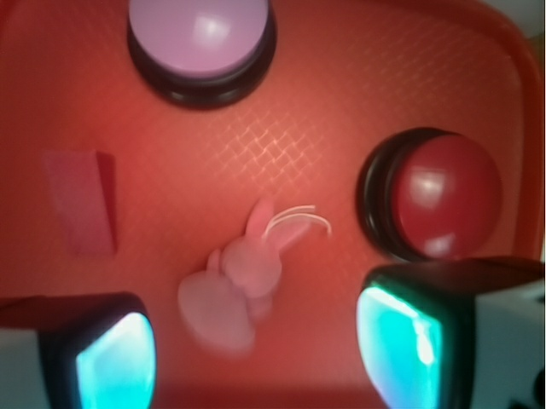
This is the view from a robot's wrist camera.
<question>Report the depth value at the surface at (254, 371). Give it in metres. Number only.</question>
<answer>0.183</answer>
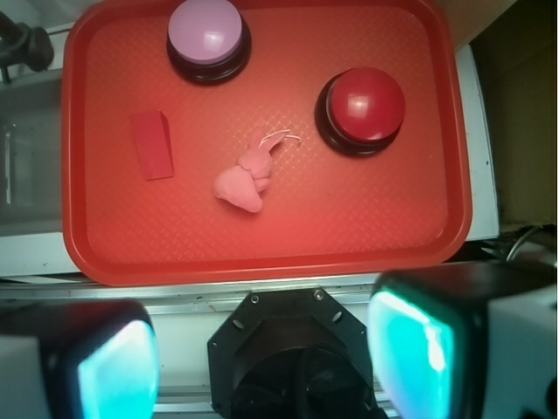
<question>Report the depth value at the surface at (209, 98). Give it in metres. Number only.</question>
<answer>0.298</answer>
